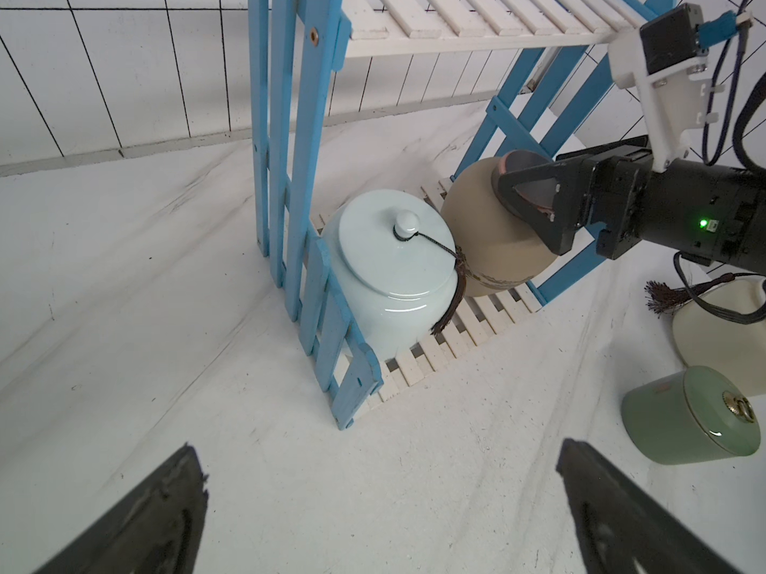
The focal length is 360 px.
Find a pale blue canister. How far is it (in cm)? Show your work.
Position in the image: (391, 277)
Opposite edges: (363, 193), (429, 333)
Span in pixels = √((429 − 363)² + (333 − 193)²) = 155 px
Actual span ≈ 11.8 cm
Distance from the camera = focal length × actual span ÷ span in pixels = 360 × 11.8 ÷ 155 = 27.4 cm
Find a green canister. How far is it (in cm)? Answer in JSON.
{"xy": [677, 420], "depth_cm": 35.8}
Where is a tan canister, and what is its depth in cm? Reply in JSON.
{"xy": [484, 247], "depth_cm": 33.2}
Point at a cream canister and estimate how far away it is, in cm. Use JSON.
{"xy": [757, 348], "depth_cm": 40.5}
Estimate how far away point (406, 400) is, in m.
0.36
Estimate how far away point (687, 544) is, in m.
0.06
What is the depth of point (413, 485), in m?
0.32
